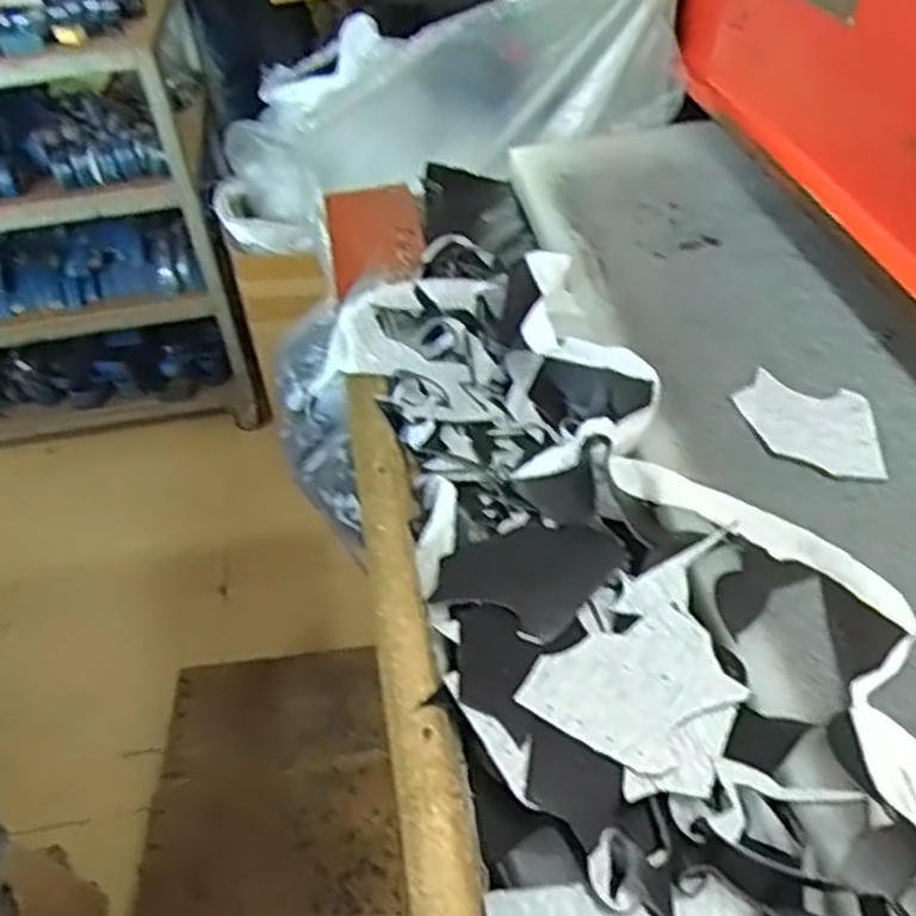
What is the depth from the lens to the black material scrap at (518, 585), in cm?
62.1
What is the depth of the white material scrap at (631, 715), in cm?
54.3
